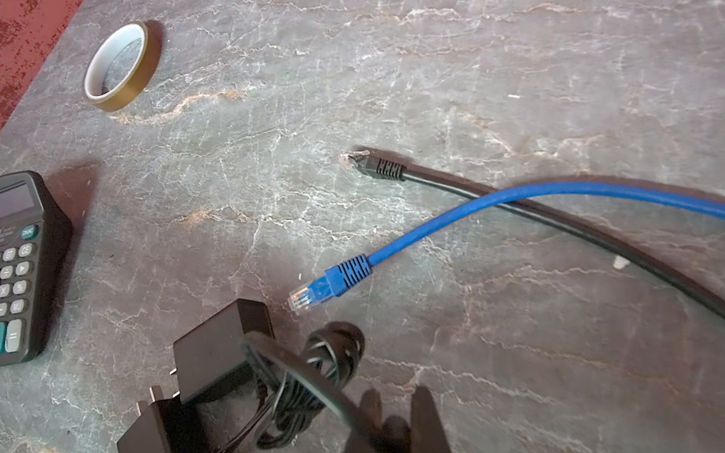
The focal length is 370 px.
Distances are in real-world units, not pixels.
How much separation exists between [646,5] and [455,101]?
4.35 inches

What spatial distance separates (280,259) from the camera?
24.7 centimetres

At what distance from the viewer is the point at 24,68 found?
1.772 ft

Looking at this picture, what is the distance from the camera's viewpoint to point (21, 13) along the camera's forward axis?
518mm

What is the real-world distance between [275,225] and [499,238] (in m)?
0.145

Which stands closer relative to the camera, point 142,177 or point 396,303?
point 396,303

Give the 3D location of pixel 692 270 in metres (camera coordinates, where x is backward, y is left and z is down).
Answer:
(-0.149, -0.139, 0.017)

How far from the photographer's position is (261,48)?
31.6 cm

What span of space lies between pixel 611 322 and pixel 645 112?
9.7cm

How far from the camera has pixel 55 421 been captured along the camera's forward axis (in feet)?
0.972

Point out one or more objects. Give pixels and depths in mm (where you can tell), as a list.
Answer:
- blue plug (318, 290): 196 mm
- thin black cord (336, 399)

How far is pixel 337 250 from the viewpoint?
0.754 ft

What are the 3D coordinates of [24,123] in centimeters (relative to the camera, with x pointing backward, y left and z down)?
(-46.9, 39.9, -11.7)

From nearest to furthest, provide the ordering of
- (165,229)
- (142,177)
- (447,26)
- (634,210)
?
(634,210) → (447,26) → (165,229) → (142,177)

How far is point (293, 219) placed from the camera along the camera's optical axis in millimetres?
251

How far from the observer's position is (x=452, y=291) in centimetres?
19.2

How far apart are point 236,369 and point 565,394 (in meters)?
0.161

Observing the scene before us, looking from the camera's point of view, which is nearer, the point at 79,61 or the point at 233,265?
the point at 233,265
